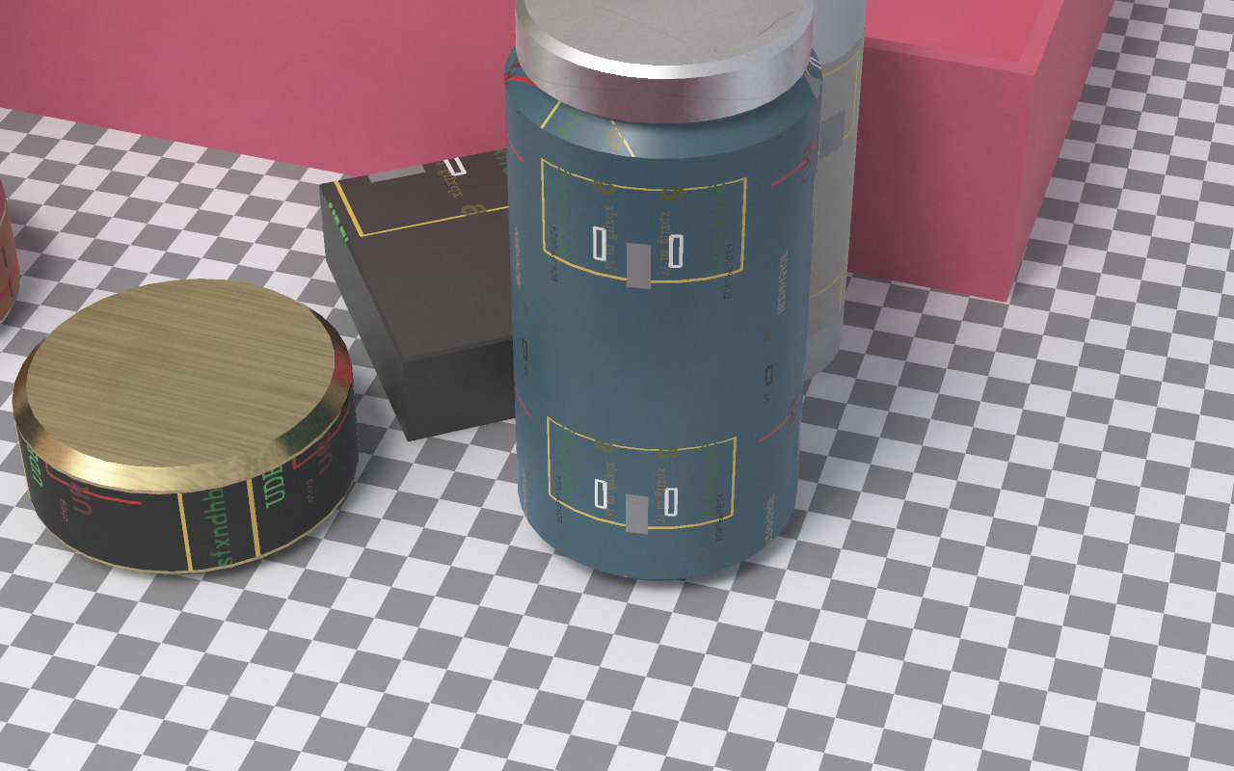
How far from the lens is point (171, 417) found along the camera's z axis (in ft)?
1.950

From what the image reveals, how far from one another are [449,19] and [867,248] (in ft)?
0.448

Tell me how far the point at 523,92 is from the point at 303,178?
221 millimetres

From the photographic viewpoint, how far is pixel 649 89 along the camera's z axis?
0.508 meters

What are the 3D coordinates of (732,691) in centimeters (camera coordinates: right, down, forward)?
(2.7, 7.2, 57.0)

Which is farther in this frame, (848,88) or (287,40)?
(287,40)

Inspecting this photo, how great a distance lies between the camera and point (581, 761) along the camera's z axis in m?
0.553

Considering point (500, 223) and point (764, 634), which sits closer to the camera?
point (764, 634)

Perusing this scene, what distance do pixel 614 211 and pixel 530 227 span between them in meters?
0.028

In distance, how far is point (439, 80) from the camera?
709 mm

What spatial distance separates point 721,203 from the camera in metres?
0.525

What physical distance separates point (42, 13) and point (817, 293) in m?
0.265

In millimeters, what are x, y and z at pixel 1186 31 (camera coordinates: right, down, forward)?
(190, -118, 810)

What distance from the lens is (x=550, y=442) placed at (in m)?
0.579

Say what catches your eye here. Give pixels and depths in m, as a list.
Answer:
- can (187, 426): 0.592 m

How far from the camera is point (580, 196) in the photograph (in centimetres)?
52.7

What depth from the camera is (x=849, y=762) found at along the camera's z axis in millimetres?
552

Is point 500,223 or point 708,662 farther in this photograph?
point 500,223
